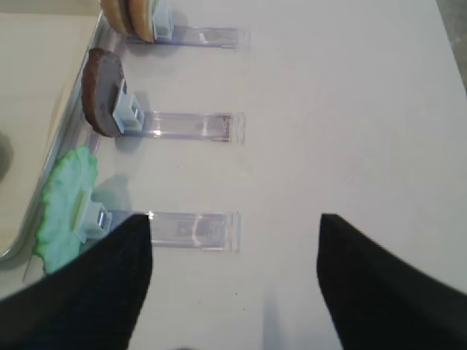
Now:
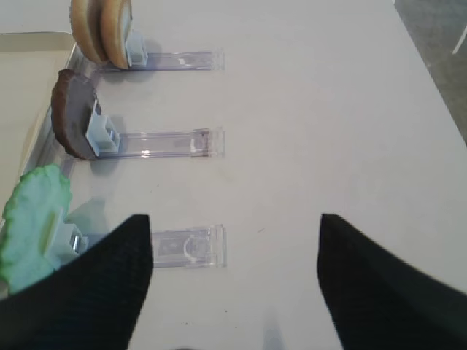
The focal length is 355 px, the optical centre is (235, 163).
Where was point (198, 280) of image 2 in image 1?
[212, 262]
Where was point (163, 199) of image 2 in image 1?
[183, 181]
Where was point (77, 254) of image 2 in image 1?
[102, 229]
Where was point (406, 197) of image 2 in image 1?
[417, 199]
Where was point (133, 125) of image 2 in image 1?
[157, 102]
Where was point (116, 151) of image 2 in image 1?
[140, 129]
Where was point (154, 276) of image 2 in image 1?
[171, 255]
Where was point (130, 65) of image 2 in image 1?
[156, 38]
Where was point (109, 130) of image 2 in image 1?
[134, 108]
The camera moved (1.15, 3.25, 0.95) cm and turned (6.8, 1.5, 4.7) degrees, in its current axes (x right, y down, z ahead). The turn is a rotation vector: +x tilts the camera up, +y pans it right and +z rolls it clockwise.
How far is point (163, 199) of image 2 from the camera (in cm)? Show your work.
Same point in image 1: (183, 181)
Lens distortion: small
Without the rotation = (183, 181) rotated by (-6.8, -1.5, -4.7) degrees = (176, 229)
Shift in y = 229 - 199 = 30 px
Pixels from centre = 229 - 163 = 66 px
Depth = (focal length * move down - pixels from centre * move ahead) / shift = (355 * 3.25 - 66 * 0.95) / 30 = (1153.75 - 62.7) / 30 = 1091.05 / 30 = 36.4 cm
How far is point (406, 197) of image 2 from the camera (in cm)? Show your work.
Same point in image 1: (417, 199)
Lens distortion: small
Without the rotation = (417, 199) rotated by (-6.8, -1.5, -4.7) degrees = (412, 227)
Shift in y = 227 - 197 = 30 px
Pixels from centre = 227 - 163 = 64 px
Depth = (focal length * move down - pixels from centre * move ahead) / shift = (355 * 3.25 - 64 * 0.95) / 30 = (1153.75 - 60.8) / 30 = 1092.95 / 30 = 36.4 cm
